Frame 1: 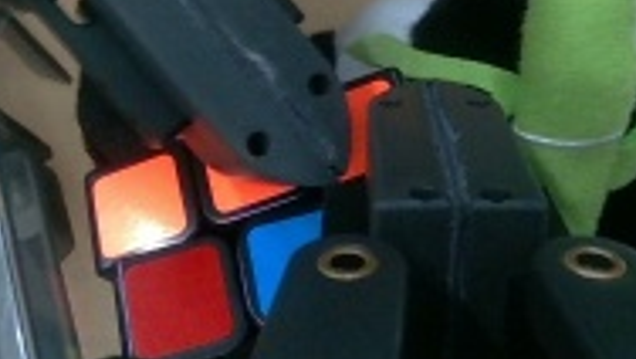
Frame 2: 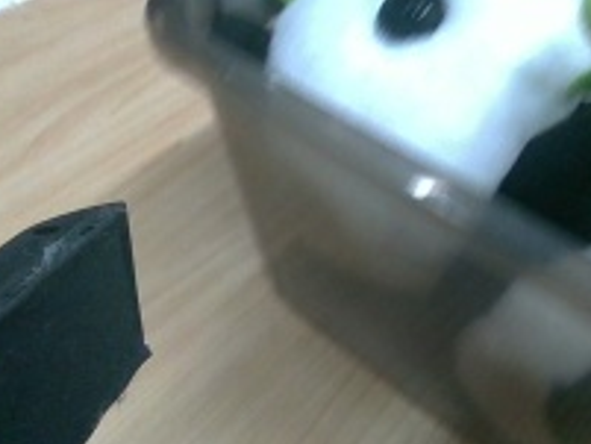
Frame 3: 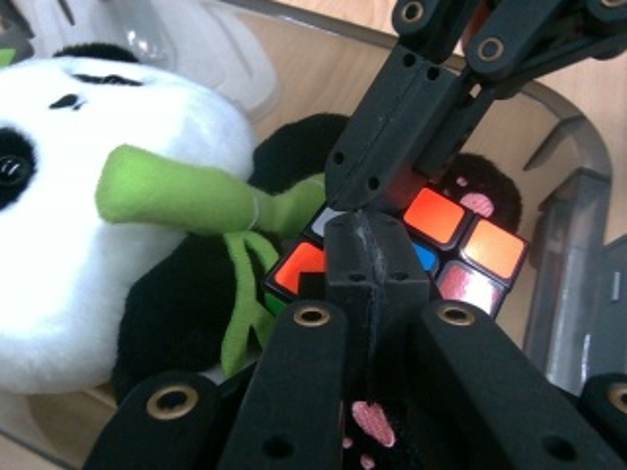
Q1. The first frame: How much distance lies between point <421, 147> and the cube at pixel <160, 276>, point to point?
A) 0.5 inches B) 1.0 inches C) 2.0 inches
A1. C

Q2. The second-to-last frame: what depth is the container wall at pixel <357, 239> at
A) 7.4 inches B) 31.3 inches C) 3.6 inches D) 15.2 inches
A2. A

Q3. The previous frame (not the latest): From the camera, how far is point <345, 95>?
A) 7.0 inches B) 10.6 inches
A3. A

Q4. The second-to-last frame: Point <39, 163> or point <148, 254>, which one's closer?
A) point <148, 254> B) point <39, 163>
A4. A

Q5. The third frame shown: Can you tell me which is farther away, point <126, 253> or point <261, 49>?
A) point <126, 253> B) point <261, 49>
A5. B

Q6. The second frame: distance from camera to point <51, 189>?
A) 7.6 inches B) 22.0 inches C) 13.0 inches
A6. C

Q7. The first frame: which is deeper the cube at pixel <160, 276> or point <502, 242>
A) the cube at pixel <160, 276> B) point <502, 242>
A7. A

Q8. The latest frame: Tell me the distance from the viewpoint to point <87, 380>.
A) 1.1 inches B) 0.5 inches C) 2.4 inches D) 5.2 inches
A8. D

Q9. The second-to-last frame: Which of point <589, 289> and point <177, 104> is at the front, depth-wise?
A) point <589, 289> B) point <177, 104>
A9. A

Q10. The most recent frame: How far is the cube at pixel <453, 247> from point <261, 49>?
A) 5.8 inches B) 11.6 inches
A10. B

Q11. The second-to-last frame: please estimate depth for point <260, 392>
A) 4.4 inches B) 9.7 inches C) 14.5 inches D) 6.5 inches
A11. B

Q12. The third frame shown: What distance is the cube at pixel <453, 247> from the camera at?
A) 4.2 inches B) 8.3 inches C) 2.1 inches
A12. A

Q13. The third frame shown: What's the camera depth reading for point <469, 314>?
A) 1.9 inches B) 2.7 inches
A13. B

